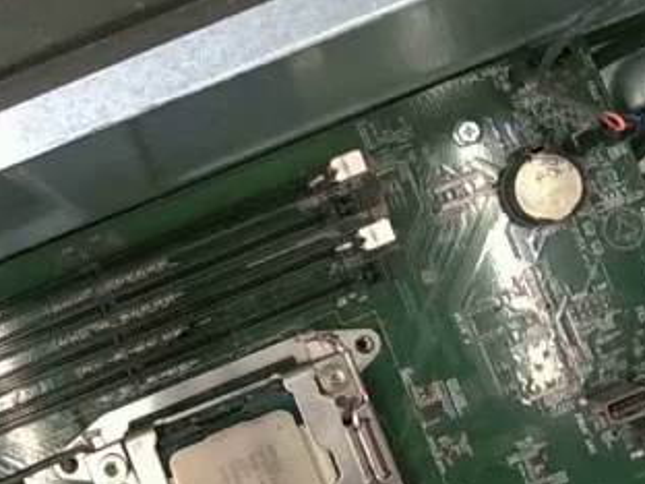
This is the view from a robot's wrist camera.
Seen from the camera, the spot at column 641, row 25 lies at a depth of 0.277 m.
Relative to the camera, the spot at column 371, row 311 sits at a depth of 0.247 m.
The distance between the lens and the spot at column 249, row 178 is 0.242 m.
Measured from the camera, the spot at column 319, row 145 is 0.245 m away.
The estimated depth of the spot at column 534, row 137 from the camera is 0.258 m.
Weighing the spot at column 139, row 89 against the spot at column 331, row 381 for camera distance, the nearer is the spot at column 139, row 89.
